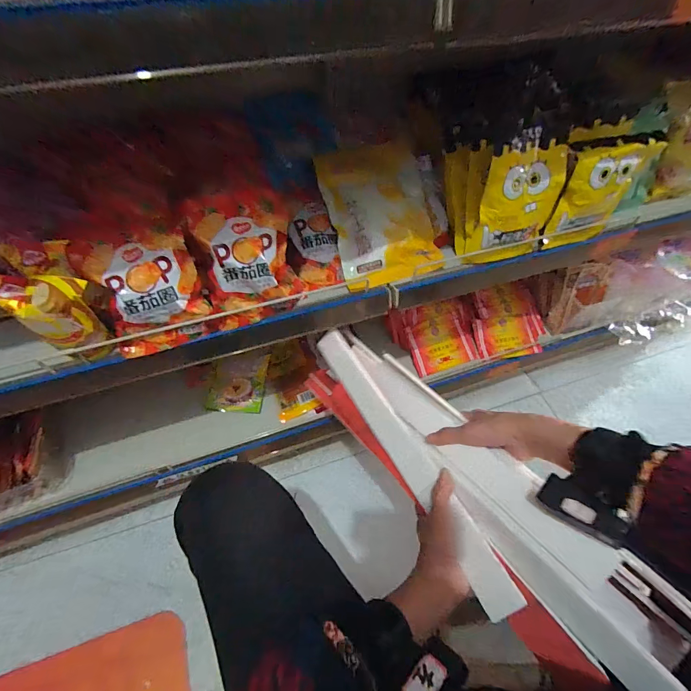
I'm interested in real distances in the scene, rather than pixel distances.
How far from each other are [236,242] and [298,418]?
41.4 cm

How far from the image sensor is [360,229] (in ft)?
1.879

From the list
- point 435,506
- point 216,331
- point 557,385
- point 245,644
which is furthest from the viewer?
point 557,385

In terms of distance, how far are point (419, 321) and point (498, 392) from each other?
0.328m

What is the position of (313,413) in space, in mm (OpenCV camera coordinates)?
(-67, 143, 760)

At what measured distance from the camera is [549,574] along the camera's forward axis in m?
0.334

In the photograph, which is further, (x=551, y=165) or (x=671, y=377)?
(x=671, y=377)

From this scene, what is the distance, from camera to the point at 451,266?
606mm

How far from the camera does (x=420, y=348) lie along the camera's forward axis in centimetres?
85.2

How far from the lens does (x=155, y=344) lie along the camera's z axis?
19.67 inches

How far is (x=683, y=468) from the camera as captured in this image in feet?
0.890

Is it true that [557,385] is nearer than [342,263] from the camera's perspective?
No

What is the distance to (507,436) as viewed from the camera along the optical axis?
40.4 centimetres

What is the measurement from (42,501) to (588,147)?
1.104 m

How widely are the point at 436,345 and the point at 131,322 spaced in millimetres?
634

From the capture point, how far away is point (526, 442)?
39.0 centimetres

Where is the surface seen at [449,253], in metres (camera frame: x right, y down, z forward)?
(0.177, -0.157, 0.618)

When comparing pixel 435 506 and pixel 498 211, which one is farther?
pixel 498 211

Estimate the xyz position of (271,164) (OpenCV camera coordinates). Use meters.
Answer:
(-0.115, -0.281, 0.561)

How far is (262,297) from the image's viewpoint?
516 millimetres

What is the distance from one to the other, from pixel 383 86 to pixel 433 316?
475 mm

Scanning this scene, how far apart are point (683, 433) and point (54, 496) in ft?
4.713

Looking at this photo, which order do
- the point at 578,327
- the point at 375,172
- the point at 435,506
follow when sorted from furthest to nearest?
the point at 578,327
the point at 375,172
the point at 435,506
